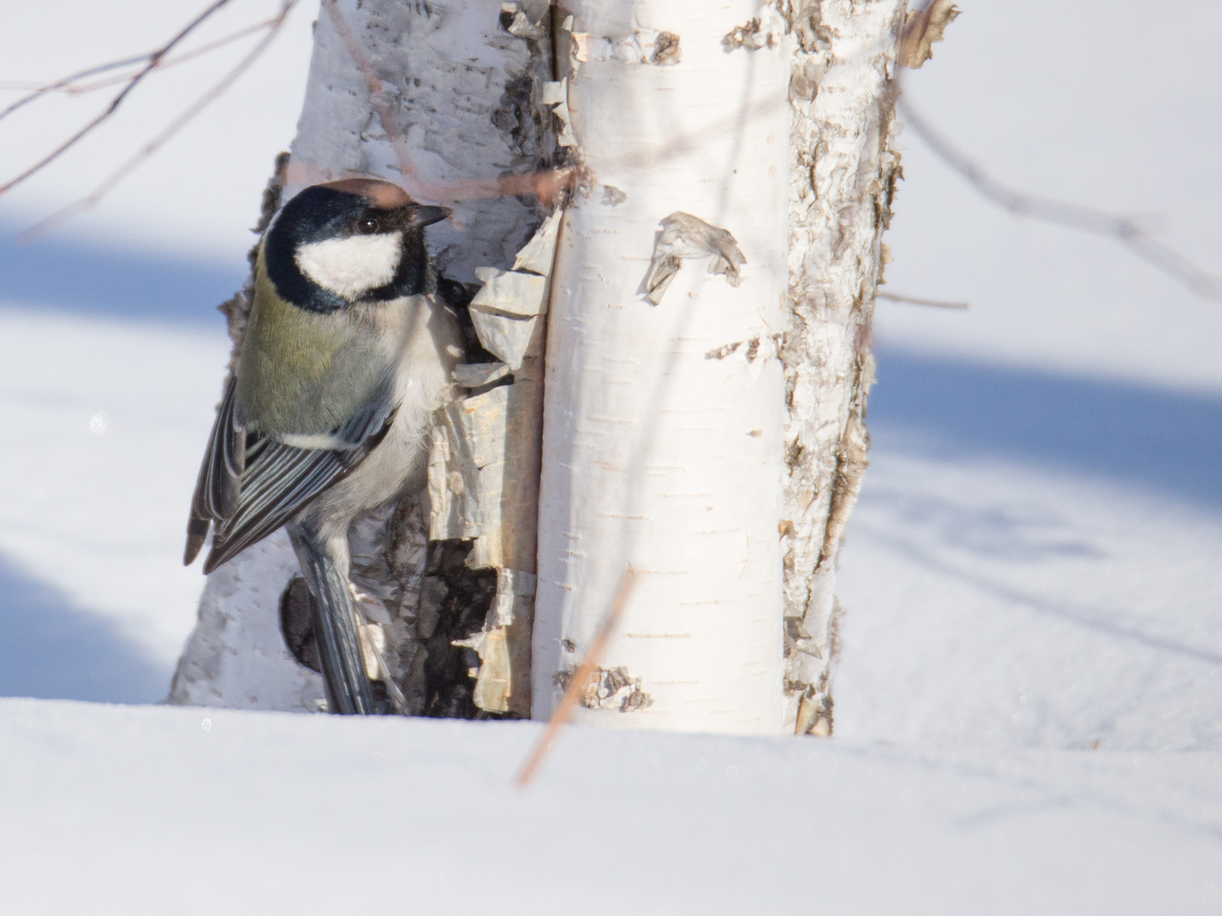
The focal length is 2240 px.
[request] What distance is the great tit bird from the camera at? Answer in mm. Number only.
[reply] 498
